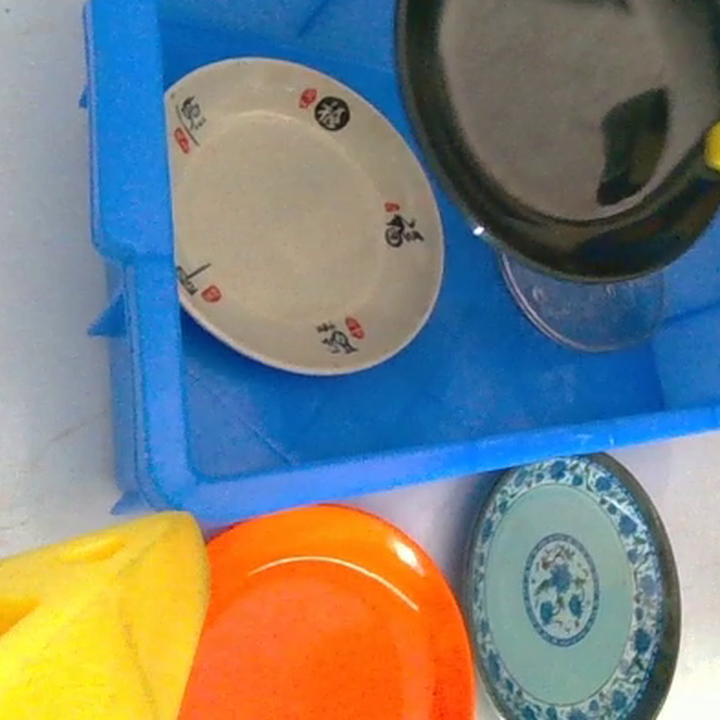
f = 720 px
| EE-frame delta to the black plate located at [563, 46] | 3.2 centimetres right, then 3.5 centimetres up, then 20.4 centimetres forward. |
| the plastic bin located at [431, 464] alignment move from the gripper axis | 1.4 centimetres left, then 8.4 centimetres down. |
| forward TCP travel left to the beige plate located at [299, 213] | 24.6 centimetres. |
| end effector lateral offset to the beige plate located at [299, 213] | 8.2 centimetres left. |
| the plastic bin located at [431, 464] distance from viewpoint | 23.5 centimetres. |
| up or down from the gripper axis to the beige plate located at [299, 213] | Down. |
